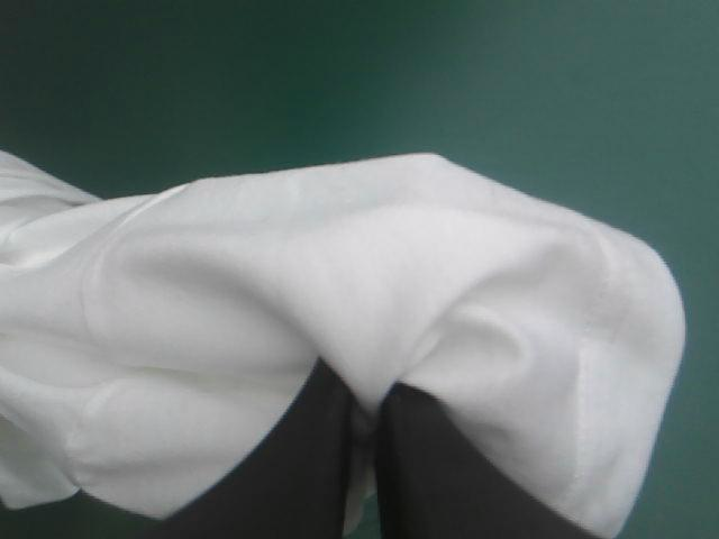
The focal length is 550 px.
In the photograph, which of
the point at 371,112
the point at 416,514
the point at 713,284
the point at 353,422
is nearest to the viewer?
the point at 416,514

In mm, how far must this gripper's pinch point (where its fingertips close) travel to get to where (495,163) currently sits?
269

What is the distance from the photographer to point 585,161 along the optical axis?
35.1cm

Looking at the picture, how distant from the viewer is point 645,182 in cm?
33.9

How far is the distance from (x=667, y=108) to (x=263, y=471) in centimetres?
36.6

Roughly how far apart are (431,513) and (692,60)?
39.0 cm

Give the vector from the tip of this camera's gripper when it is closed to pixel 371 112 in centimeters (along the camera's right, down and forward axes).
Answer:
(0.8, -12.4, 27.1)

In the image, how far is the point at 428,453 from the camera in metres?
0.08

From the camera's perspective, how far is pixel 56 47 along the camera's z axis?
467mm

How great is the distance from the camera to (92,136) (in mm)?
431

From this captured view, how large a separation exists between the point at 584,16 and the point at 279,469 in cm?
39.9

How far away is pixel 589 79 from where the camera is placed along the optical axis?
370 millimetres

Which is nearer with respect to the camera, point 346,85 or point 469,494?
point 469,494

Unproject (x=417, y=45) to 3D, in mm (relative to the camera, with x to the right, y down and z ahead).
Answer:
(43, -143, 404)

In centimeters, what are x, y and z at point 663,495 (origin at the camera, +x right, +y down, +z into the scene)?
(15.6, 13.0, 28.6)

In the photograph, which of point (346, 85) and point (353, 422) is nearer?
point (353, 422)

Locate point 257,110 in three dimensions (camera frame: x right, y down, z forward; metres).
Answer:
(-0.074, -0.098, 0.411)

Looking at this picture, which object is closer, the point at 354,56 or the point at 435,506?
the point at 435,506

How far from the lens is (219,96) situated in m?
0.42

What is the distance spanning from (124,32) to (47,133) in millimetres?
103

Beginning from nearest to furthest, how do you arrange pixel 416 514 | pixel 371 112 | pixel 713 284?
pixel 416 514, pixel 713 284, pixel 371 112

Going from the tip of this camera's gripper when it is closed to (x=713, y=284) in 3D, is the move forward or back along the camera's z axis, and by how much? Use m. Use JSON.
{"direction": "forward", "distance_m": 0.191}

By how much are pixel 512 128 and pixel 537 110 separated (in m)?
0.02

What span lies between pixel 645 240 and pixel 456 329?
273 mm

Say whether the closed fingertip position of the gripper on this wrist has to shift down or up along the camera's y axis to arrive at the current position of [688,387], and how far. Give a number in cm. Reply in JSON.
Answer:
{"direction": "down", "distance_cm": 4.6}

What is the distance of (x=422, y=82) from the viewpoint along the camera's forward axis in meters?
0.39

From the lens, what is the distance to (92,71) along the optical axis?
0.45 meters
